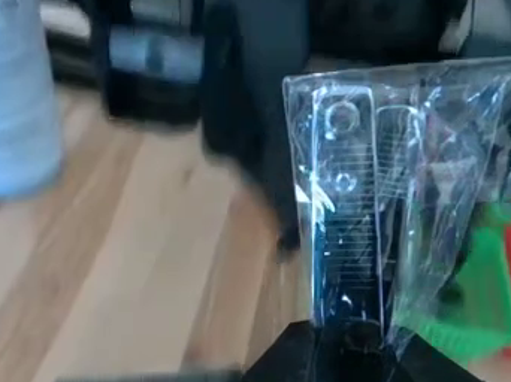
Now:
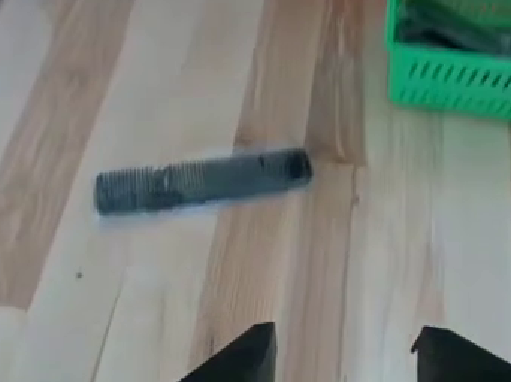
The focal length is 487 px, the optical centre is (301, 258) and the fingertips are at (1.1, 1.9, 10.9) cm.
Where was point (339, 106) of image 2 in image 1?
[277, 324]
